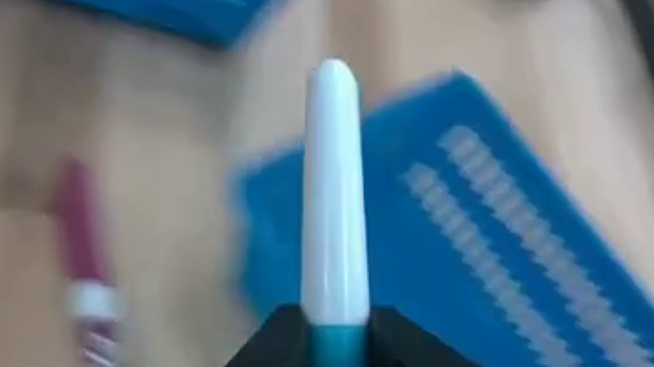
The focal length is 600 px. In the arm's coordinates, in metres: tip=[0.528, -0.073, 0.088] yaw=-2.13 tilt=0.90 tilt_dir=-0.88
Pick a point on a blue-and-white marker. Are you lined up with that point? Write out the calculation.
Blue-and-white marker: at (329, 221)
Spot straight below the gripper: (335, 325)
Error right in the picture ~ -0.001 m
Error up in the picture ~ 0.021 m
Picture right, in the arm's axes = (cos(yaw), sin(yaw)) = (cos(-2.13), sin(-2.13)) = (-0.531, -0.848)
Picture up, in the arm's axes = (-sin(yaw), cos(yaw)) = (0.848, -0.531)
Move = error right * picture right + error up * picture up = -0.001 * (-0.531, -0.848) + 0.021 * (0.848, -0.531) = (0.018, -0.010) m
Target = tip + move = (0.528, -0.073) + (0.018, -0.010) = (0.546, -0.083) m
Length of the move = sqrt(0.018**2 + (-0.010)**2) = 0.021 m
Lined up (within 0.02 m)? 0.021 >= 0.02, so no
